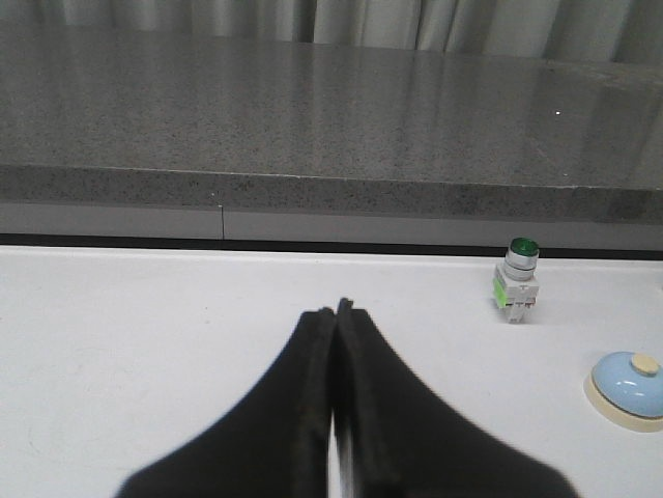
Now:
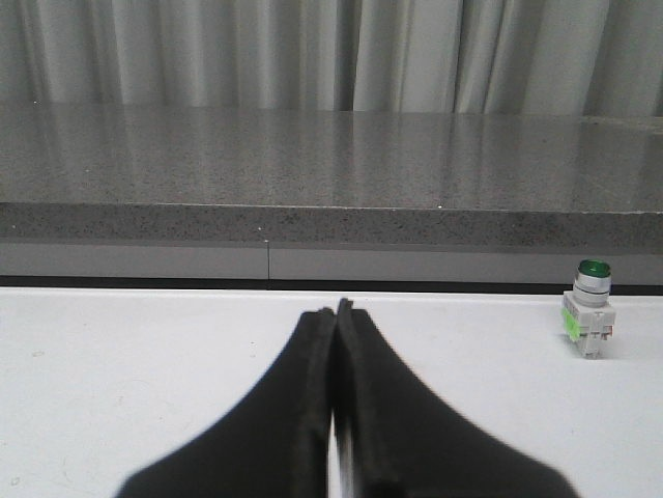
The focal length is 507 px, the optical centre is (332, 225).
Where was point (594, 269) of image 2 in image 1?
[523, 248]
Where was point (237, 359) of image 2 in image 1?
[192, 326]
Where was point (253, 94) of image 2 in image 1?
[207, 20]
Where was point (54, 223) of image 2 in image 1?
[0, 185]
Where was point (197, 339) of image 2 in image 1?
[153, 305]
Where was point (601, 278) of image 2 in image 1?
[529, 257]
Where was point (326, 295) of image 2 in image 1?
[279, 256]
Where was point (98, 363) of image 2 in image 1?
[57, 331]
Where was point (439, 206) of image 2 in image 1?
[389, 177]
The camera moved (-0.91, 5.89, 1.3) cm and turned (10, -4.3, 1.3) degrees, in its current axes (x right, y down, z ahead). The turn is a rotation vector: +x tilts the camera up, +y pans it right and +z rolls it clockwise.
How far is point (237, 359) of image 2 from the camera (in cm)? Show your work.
Match in image 1: (192, 326)
Lens distortion: small
Corrected for the turn = (192, 326) rotated by (-10, 4.3, -1.3) degrees = (230, 422)
Disparity in y = 422 - 359 = 63 px
Pixels from centre = 422 - 225 = 197 px
Depth = (focal length × move down - pixels from centre × move ahead) / disparity = (507 × 5.89 - 197 × 1.3) / 63 = (2986.23 - 256.1) / 63 = 2730.13 / 63 = 43.3 cm
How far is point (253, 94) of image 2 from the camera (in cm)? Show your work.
Match in image 1: (207, 20)
Lens distortion: small
Corrected for the turn = (207, 20) rotated by (-10, 4.3, -1.3) degrees = (249, 122)
Disparity in y = 122 - 94 = 28 px
Pixels from centre = 122 - 225 = -103 px
Depth = (focal length × move down - pixels from centre × move ahead) / disparity = (507 × 5.89 - (-103) × 1.3) / 28 = (2986.23 - (-133.9)) / 28 = 3120.13 / 28 = 111.4 cm
